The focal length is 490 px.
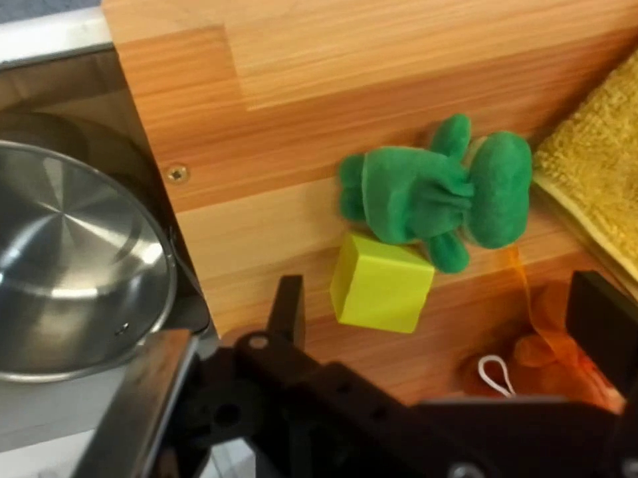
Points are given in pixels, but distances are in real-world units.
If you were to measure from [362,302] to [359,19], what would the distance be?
0.10 metres

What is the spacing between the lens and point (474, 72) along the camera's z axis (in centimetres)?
17.9

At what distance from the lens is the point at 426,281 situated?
181 millimetres

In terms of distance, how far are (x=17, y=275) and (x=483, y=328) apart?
0.804 feet

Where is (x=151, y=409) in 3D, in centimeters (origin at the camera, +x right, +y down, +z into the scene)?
(-3.1, 3.2, 9.3)

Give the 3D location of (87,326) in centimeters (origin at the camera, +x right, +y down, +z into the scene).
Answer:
(-12.2, 4.6, 26.9)

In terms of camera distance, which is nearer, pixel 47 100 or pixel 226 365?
pixel 226 365

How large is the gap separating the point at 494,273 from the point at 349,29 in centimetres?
11.8

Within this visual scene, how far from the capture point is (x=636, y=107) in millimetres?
170

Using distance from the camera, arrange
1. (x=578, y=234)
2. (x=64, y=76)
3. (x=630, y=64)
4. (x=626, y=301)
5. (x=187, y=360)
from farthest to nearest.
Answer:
(x=64, y=76)
(x=578, y=234)
(x=630, y=64)
(x=626, y=301)
(x=187, y=360)

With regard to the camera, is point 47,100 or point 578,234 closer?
point 578,234

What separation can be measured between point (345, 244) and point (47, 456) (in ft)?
0.54

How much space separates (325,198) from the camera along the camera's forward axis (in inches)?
7.55

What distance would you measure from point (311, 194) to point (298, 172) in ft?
0.03

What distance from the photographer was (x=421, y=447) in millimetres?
73

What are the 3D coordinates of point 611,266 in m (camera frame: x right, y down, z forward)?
(0.131, 0.012, 0.209)

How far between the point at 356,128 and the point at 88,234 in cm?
17.0

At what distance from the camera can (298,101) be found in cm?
17.8

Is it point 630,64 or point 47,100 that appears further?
point 47,100

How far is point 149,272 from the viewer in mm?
261

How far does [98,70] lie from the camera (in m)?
0.24

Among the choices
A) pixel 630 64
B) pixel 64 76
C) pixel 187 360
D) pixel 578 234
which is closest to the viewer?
pixel 187 360

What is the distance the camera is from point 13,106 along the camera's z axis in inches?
9.76
